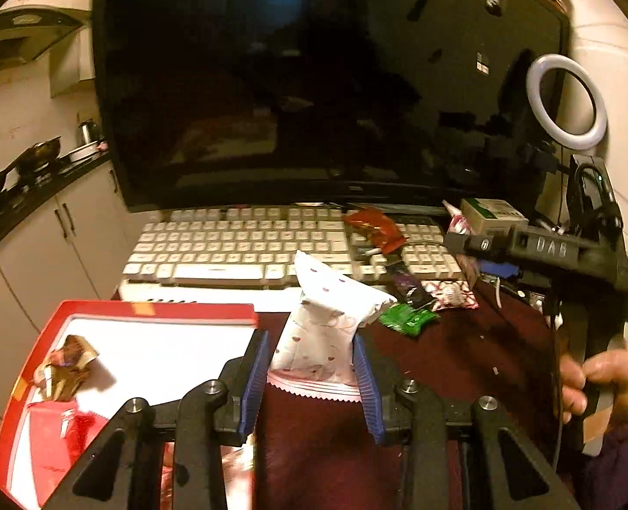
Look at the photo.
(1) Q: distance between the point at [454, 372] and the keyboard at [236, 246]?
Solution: Approximately 0.275 metres.
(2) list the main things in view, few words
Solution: monitor, keyboard, wrapped packets, red-edged tray, gripper, ring light, hand
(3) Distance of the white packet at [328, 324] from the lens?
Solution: I'd say 0.119 metres.
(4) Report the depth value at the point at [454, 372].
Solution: Close to 0.210 metres.
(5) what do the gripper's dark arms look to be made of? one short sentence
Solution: They look like black plastic.
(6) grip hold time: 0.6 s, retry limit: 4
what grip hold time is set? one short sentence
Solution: The grip hold time is set to 0.6 s.
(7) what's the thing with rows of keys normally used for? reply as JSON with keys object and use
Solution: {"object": "keyboard", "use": "typing input into a computer"}
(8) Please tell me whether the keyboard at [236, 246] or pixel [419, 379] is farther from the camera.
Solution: I think the keyboard at [236, 246].
